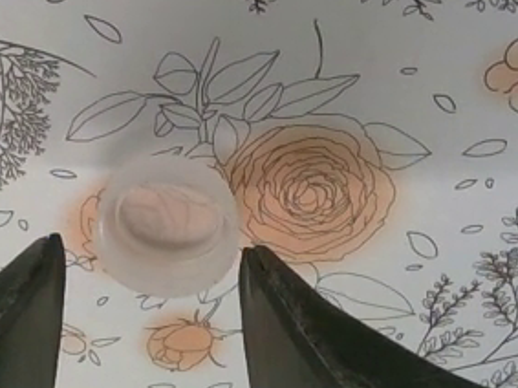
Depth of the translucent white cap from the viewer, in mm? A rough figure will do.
173
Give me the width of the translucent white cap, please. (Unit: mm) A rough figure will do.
33
